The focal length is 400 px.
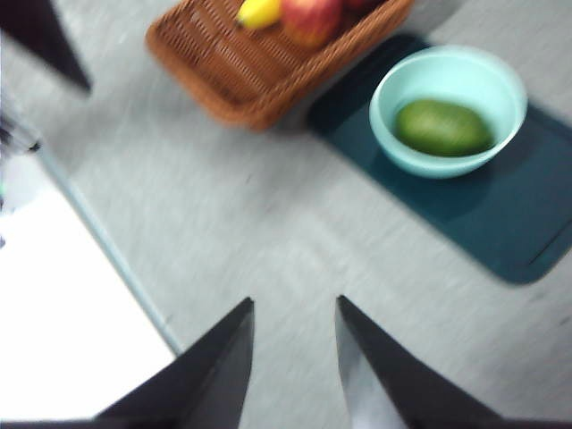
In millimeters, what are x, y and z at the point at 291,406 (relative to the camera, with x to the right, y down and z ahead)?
(-1, 154, 323)

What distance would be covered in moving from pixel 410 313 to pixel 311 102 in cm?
24.3

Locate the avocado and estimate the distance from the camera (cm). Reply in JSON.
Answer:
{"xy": [444, 128], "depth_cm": 33.9}

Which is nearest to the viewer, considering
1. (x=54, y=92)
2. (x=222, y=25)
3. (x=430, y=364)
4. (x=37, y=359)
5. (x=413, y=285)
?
(x=430, y=364)

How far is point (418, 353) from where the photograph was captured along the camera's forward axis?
0.322m

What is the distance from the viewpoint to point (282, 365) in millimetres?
336

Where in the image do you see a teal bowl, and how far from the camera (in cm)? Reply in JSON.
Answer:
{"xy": [393, 107], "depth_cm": 38.6}

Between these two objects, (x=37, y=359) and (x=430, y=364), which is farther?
(x=37, y=359)

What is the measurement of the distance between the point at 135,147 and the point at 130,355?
9.03 inches

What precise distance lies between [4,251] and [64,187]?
0.092 metres

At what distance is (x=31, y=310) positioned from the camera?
0.400 meters

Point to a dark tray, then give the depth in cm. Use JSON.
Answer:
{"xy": [500, 215], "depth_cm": 35.0}

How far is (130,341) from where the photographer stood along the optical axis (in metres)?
0.369

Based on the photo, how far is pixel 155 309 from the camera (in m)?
0.379

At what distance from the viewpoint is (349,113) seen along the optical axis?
1.391 ft

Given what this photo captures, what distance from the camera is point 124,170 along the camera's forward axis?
452mm

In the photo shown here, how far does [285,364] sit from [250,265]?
0.093 metres

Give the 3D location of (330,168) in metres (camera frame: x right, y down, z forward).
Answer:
(0.037, -0.045, 0.406)

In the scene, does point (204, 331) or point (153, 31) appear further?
point (153, 31)

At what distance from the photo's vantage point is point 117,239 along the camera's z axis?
417 mm
